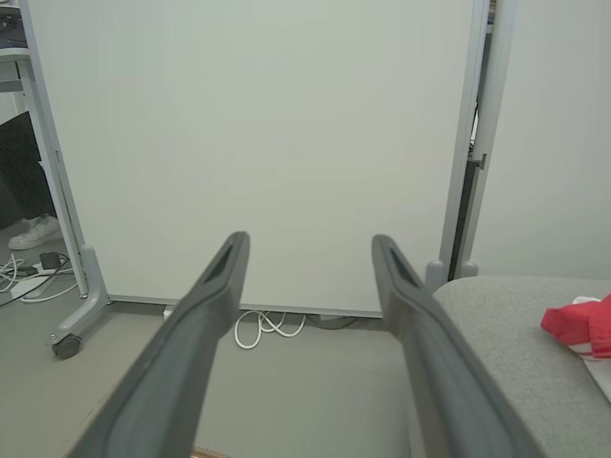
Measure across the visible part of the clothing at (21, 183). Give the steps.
Physical size ≈ 44.4 cm
Opposite edges: (5, 122), (31, 219)
Size in the image = sqrt((31 - 5)^2 + (219 - 122)^2) = 100 px
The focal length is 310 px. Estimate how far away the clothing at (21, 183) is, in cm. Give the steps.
Distance from the camera = focal length * physical size / size in the image = 310 * 44.4 / 100 = 137.6 cm
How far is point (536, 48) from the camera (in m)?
0.578
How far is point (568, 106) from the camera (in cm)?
60.6
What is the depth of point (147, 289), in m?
0.920
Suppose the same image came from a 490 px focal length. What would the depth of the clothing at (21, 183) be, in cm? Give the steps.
Distance from the camera = focal length * physical size / size in the image = 490 * 44.4 / 100 = 217.6 cm
